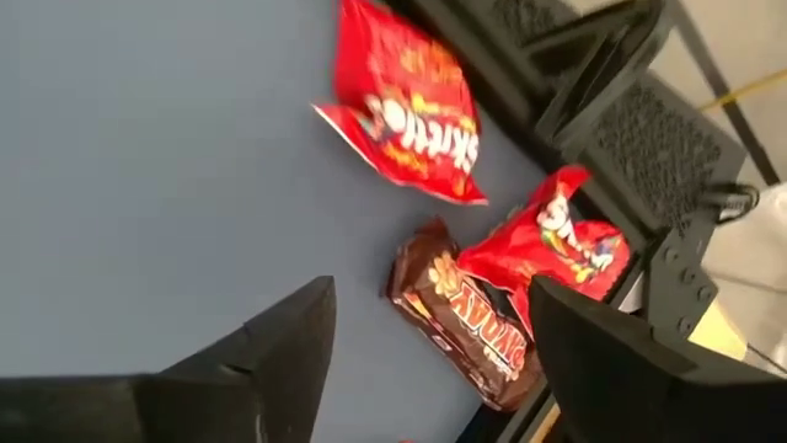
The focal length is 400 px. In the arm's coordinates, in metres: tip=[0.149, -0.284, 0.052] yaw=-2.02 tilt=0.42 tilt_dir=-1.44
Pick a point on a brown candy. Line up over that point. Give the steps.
Brown candy: pixel (438, 297)
Spot straight below the gripper: (372, 251)
Offset right in the picture ≈ 0.021 m
Offset up in the picture ≈ -0.016 m
Picture right, in the arm's axes = (cos(yaw), sin(yaw)) = (cos(-2.02), sin(-2.02)) = (-0.434, -0.901)
Picture up, in the arm's axes = (-sin(yaw), cos(yaw)) = (0.901, -0.434)
Move = offset right * picture right + offset up * picture up = 0.021 * (-0.434, -0.901) + (-0.016) * (0.901, -0.434) = (-0.024, -0.012) m
Goal = tip + move = (0.149, -0.284) + (-0.024, -0.012) = (0.125, -0.296) m
Length of the move = sqrt((-0.024)^2 + (-0.012)^2) = 0.027 m
Lined up before the move (within 0.02 m)? 0.027 >= 0.02, so no
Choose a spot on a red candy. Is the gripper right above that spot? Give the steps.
Red candy: pixel (402, 117)
Spot straight below the gripper: (372, 251)
Offset right in the picture ≈ 0.004 m
Offset up in the picture ≈ 0.051 m
Picture right, in the arm's axes = (cos(yaw), sin(yaw)) = (cos(-2.02), sin(-2.02)) = (-0.434, -0.901)
Picture up, in the arm's axes = (-sin(yaw), cos(yaw)) = (0.901, -0.434)
Move = offset right * picture right + offset up * picture up = 0.004 * (-0.434, -0.901) + 0.051 * (0.901, -0.434) = (0.044, -0.026) m
Goal = tip + move = (0.149, -0.284) + (0.044, -0.026) = (0.193, -0.310) m
Length of the move = sqrt(0.044^2 + (-0.026)^2) = 0.051 m
Lined up (within 0.02 m)? 0.051 >= 0.02, so no
